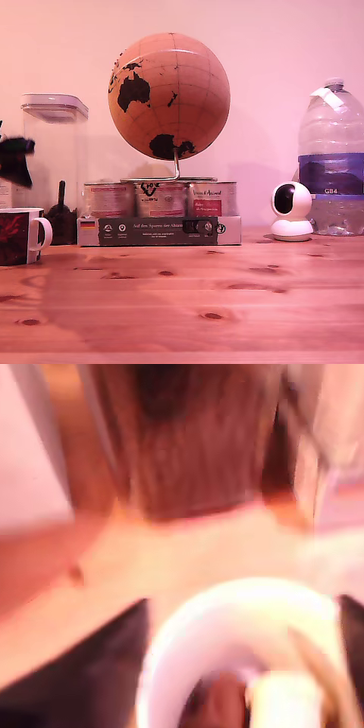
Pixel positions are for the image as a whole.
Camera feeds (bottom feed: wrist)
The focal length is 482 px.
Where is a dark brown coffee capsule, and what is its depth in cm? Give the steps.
Position in the image: (214, 720)
Opposite edges: (183, 714), (245, 714)
Apparent size = 245 - 183 = 62 px
True size ≈ 2.5 cm
Distance from the camera = focal length * true size / apparent size = 482 * 2.5 / 62 = 19.4 cm
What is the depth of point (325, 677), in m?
0.183
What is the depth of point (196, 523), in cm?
29.0
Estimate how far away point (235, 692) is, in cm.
19.3
